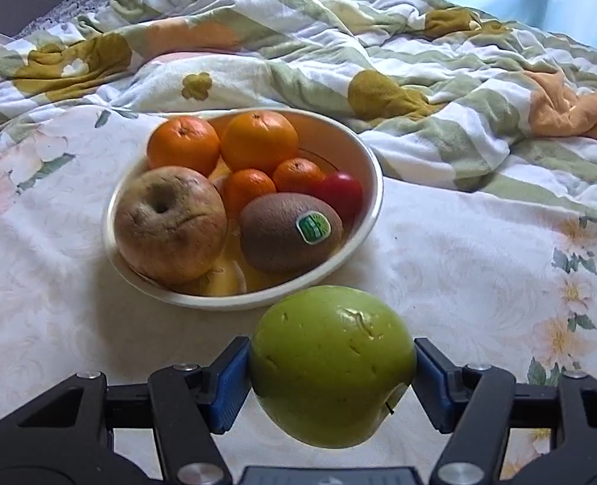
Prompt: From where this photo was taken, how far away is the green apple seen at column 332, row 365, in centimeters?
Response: ~10.7 cm

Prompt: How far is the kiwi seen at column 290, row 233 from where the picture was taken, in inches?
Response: ~9.9 in

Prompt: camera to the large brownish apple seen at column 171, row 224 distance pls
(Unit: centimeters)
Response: ~23.7 cm

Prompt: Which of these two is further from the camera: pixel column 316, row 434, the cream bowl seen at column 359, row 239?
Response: the cream bowl seen at column 359, row 239

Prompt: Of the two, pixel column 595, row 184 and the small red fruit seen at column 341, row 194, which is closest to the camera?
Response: the small red fruit seen at column 341, row 194

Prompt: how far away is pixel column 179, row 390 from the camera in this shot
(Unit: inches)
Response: ~3.4 in

